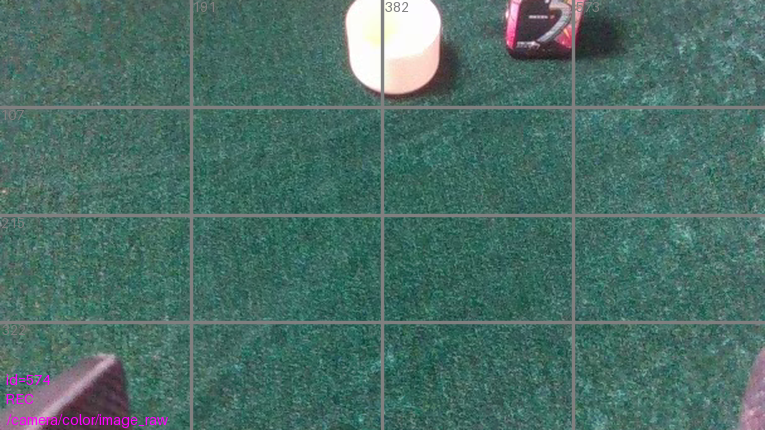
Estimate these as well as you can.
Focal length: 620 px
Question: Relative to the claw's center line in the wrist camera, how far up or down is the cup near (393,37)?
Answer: up 1.6 centimeters

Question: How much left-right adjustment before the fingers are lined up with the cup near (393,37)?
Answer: left 0.6 centimeters

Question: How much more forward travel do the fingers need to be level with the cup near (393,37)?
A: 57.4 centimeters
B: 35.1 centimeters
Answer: B

